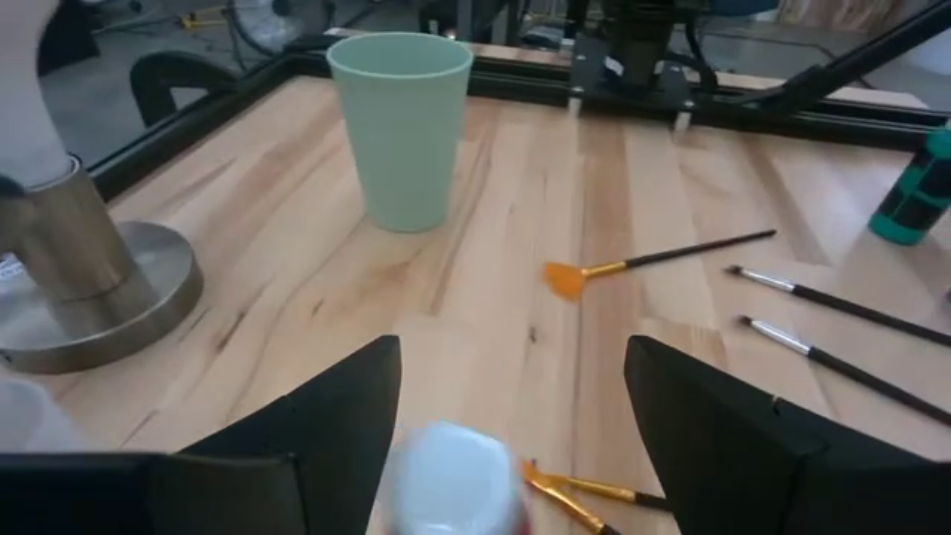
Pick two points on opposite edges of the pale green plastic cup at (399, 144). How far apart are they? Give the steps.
Actual span: about 12.3 cm
Edges: (399, 33), (399, 231)
Apparent span = 231 - 33 = 198 px
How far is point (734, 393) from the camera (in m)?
0.08
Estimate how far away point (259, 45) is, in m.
2.68
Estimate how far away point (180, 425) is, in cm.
20.8
